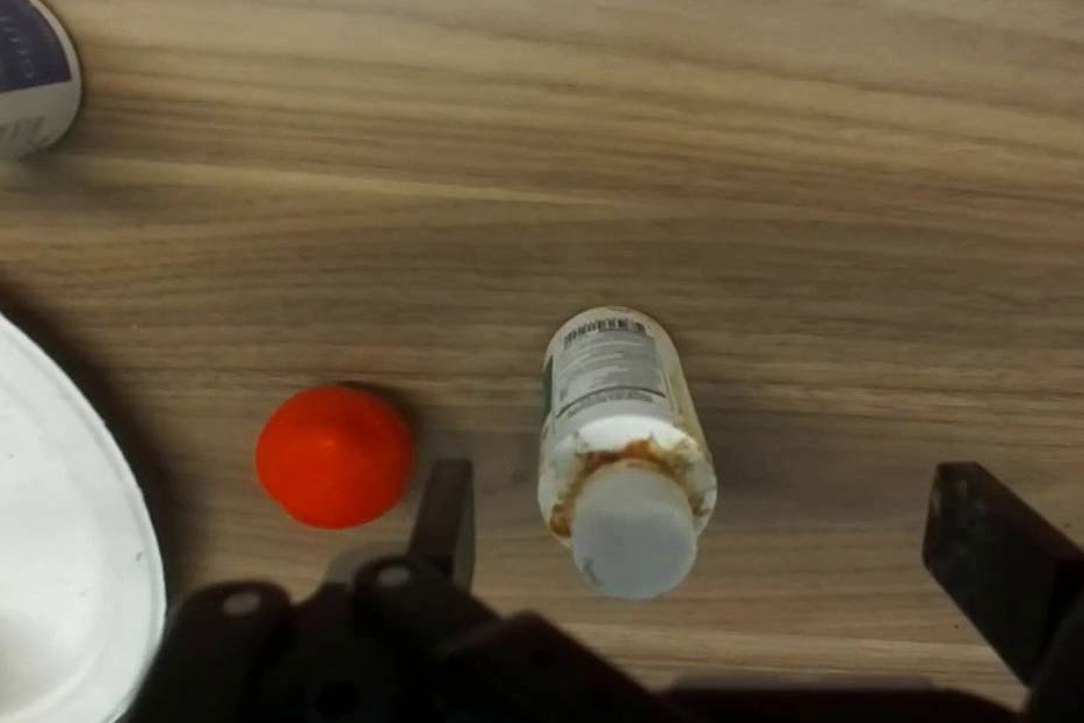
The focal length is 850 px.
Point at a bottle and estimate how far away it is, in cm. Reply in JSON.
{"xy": [612, 380], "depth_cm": 20.7}
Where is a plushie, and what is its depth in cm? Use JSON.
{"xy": [333, 456], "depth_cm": 23.2}
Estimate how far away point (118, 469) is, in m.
0.26
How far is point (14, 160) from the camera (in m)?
0.24
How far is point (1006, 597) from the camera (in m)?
0.13
